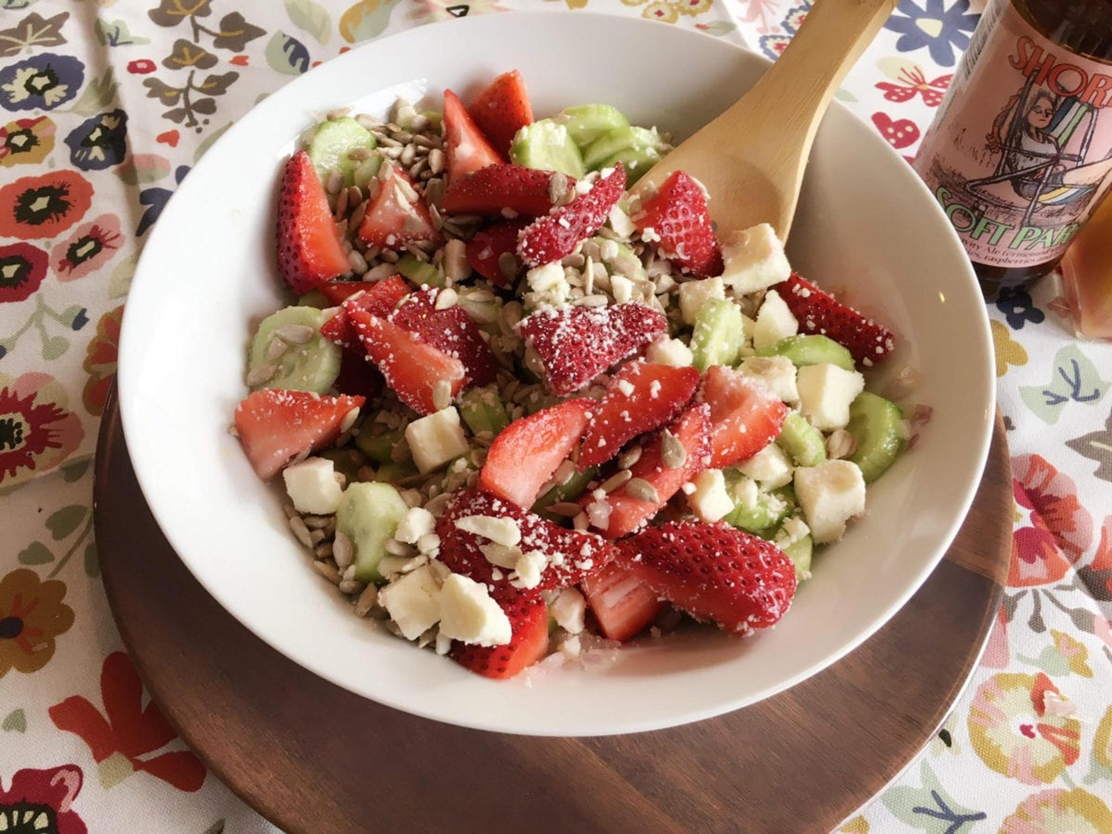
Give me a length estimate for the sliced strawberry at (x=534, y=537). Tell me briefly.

Around 4.2 centimeters, longest side.

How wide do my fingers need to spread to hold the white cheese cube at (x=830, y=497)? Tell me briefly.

Maybe 1.8 centimeters.

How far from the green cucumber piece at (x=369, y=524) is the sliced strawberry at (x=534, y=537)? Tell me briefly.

My estimate is 4.3 centimeters.

